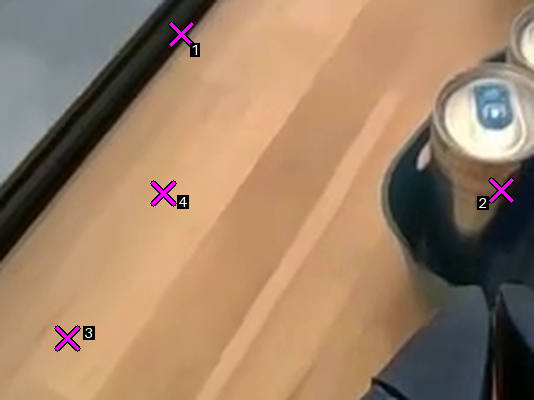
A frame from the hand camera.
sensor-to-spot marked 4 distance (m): 0.488
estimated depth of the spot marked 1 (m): 0.555
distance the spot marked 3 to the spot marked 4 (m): 0.101
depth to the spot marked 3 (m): 0.446
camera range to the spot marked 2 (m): 0.322
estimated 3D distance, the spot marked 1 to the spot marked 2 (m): 0.303
